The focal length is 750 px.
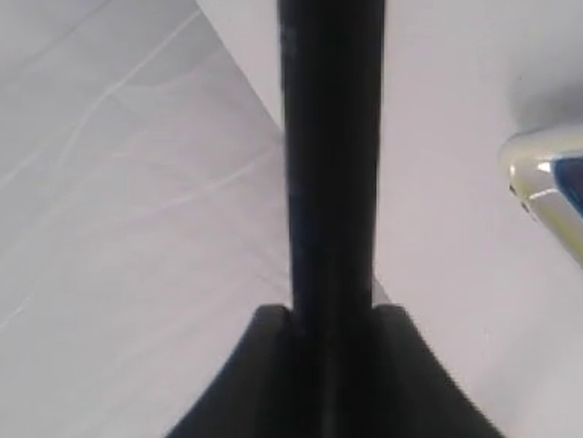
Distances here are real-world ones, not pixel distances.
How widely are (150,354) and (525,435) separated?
34.6cm

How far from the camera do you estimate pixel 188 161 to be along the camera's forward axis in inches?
25.16

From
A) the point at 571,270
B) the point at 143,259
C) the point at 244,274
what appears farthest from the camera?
the point at 244,274

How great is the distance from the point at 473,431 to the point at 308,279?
0.088 ft

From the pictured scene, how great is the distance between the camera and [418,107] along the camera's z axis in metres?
0.313

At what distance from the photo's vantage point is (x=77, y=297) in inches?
25.14

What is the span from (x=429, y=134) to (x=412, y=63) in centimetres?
4.8

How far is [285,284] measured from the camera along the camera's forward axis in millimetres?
768

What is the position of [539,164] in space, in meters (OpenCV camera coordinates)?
(0.079, -0.017, 0.238)

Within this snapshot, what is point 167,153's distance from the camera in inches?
24.60

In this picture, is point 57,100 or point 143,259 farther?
point 143,259

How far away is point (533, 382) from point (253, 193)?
29.9 cm

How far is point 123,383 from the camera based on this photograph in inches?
27.83

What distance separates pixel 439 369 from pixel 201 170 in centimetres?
56.6

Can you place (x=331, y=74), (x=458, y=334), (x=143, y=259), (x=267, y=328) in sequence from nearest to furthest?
(x=331, y=74)
(x=267, y=328)
(x=458, y=334)
(x=143, y=259)

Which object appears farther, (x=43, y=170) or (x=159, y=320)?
(x=159, y=320)

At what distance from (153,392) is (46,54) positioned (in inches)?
13.65

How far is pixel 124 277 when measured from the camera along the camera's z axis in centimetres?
65.7

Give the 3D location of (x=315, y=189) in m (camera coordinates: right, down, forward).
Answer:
(0.003, -0.003, 0.085)

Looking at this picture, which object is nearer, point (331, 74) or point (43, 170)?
point (331, 74)

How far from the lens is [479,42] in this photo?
228 mm

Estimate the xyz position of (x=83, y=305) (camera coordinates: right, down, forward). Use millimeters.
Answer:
(-173, 71, 645)

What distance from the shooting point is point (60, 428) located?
2.261 feet
